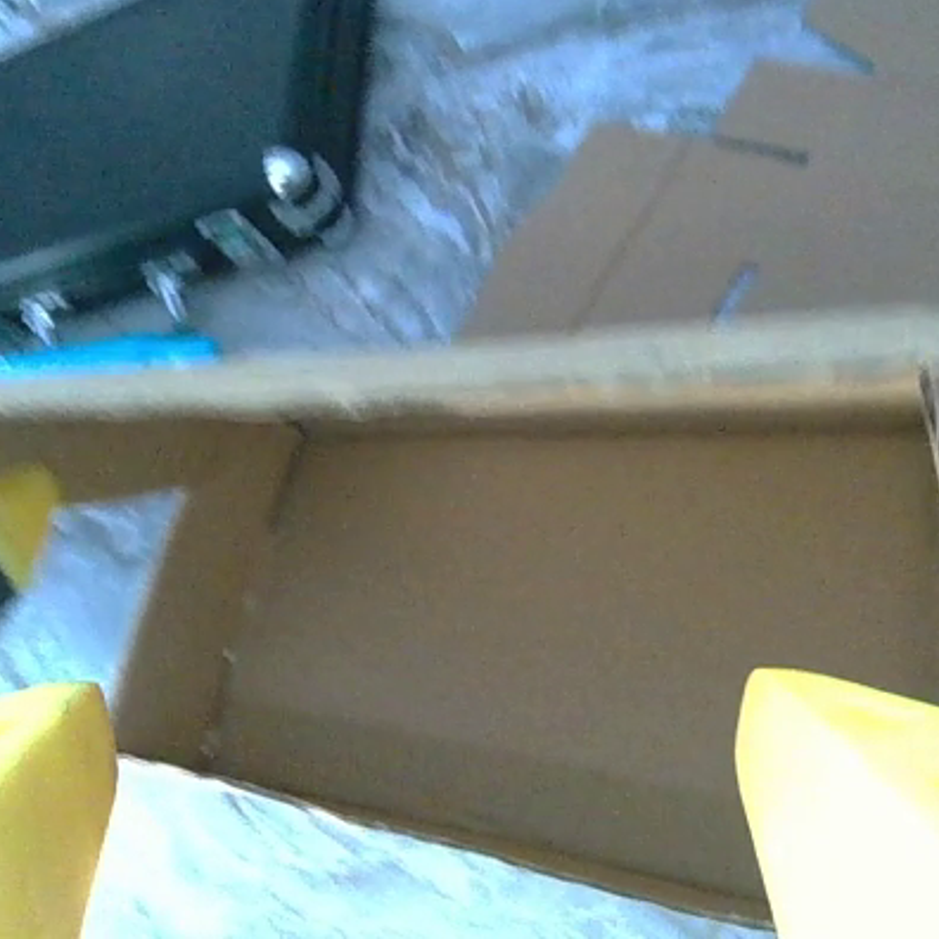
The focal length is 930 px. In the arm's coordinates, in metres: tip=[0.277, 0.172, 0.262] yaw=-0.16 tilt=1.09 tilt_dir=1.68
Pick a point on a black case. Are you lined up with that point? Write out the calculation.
Black case: pixel (171, 143)
Spot straight below the gripper: (802, 879)
Offset right in the image ~ -0.225 m
Offset up in the image ~ 0.349 m
Image right, in the arm's axes = (cos(yaw), sin(yaw)) = (cos(-0.16), sin(-0.16)) = (0.987, -0.159)
Image up, in the arm's axes = (-sin(yaw), cos(yaw)) = (0.159, 0.987)
Move = offset right * image right + offset up * image up = -0.225 * (0.987, -0.159) + 0.349 * (0.159, 0.987) = (-0.167, 0.380) m
Goal = tip + move = (0.277, 0.172) + (-0.167, 0.380) = (0.110, 0.552) m
Length of the move = sqrt((-0.167)**2 + 0.380**2) = 0.415 m
Lined up (within 0.02 m)? 0.415 >= 0.02, so no
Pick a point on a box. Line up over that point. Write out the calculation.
Box: pixel (473, 589)
Spot straight below the gripper: (802, 879)
Offset right in the image ~ -0.100 m
Offset up in the image ~ 0.106 m
Image right, in the arm's axes = (cos(yaw), sin(yaw)) = (cos(-0.16), sin(-0.16)) = (0.987, -0.159)
Image up, in the arm's axes = (-sin(yaw), cos(yaw)) = (0.159, 0.987)
Move = offset right * image right + offset up * image up = -0.100 * (0.987, -0.159) + 0.106 * (0.159, 0.987) = (-0.082, 0.121) m
Goal = tip + move = (0.277, 0.172) + (-0.082, 0.121) = (0.195, 0.293) m
Length of the move = sqrt((-0.082)**2 + 0.121**2) = 0.146 m
Lined up already (within 0.02 m)? 0.146 >= 0.02, so no
